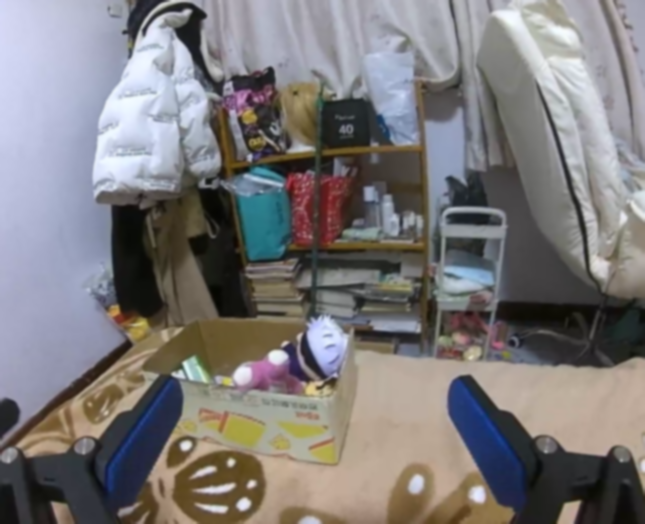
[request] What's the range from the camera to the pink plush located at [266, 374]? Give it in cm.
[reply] 30.2 cm.
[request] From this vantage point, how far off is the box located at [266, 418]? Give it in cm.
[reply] Looks like 29.5 cm.
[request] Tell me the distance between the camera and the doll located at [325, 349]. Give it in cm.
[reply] 36.1 cm.
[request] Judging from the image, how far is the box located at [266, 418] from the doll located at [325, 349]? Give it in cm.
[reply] Roughly 10.8 cm.
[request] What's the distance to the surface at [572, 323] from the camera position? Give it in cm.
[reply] That's 102.7 cm.
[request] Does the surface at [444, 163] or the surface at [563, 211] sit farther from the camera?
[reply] The surface at [444, 163] is the farther one.
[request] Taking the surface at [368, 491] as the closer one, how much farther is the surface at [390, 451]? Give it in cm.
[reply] My estimate is 5.0 cm.
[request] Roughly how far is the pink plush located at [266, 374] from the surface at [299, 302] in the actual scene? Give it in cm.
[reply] They're about 88.4 cm apart.
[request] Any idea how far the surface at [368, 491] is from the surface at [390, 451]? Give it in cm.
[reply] 6.2 cm
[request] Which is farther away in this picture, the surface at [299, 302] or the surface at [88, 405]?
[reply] The surface at [299, 302] is farther.
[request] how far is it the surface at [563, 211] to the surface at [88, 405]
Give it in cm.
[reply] The distance is about 105.2 cm.
